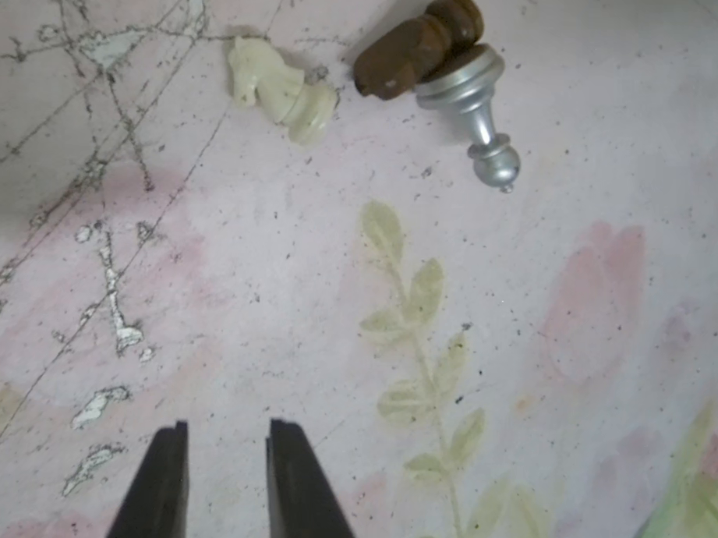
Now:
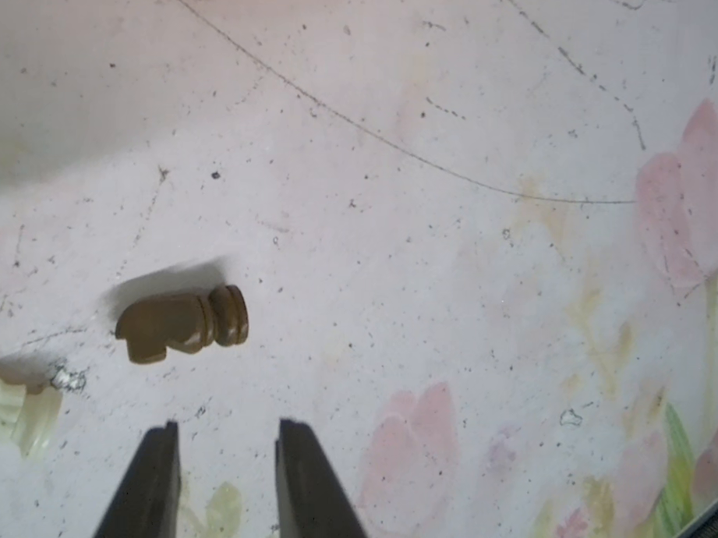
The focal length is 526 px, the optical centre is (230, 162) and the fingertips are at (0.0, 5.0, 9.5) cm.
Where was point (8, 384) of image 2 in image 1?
[289, 65]
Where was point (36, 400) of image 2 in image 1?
[312, 87]
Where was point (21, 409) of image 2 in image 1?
[302, 87]
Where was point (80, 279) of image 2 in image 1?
out of view
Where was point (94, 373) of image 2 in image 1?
[347, 94]
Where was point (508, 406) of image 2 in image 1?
[693, 278]
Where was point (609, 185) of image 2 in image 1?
out of view
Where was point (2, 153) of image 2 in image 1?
out of view
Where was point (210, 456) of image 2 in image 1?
[425, 225]
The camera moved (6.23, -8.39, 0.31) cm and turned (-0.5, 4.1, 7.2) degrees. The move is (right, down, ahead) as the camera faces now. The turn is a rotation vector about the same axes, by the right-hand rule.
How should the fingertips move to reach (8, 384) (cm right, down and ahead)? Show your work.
In image 1: (289, 65)
Lens distortion: small
Without the rotation = (289, 65) rotated by (0.5, -4.1, -7.2) degrees = (238, 56)
Parallax in y = 56 - 384 = -328 px
Pixels from centre = 56 - 162 = -106 px
Depth = (focal length * move down - pixels from centre * move ahead) / parallax = (526 * (-8.39) - (-106) * 0.31) / (-328) = (-4413.14 - (-32.86)) / (-328) = -4380.28 / (-328) = 13.4 cm
Right of the camera ≈ -5.7 cm
Down from the camera ≈ 5.3 cm
Offset = (right, down, depth) - fingertips = (-5.7, 5.3, 13.4) - (0.0, 5.0, 9.5) = (-5.7, 0.3, 3.9) cm
Between the fingers? no
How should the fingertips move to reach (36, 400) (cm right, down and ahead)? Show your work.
In image 1: (312, 87)
Lens distortion: small
Without the rotation = (312, 87) rotated by (0.5, -4.1, -7.2) degrees = (264, 76)
Parallax in y = 76 - 400 = -324 px
Pixels from centre = 76 - 162 = -86 px
Depth = (focal length * move down - pixels from centre * move ahead) / parallax = (526 * (-8.39) - (-86) * 0.31) / (-324) = (-4413.14 - (-26.66)) / (-324) = -4386.48 / (-324) = 13.5 cm
Right of the camera ≈ -5.0 cm
Down from the camera ≈ 5.7 cm
Offset = (right, down, depth) - fingertips = (-5.0, 5.7, 13.5) - (0.0, 5.0, 9.5) = (-5.0, 0.7, 4.0) cm
Between the fingers? no
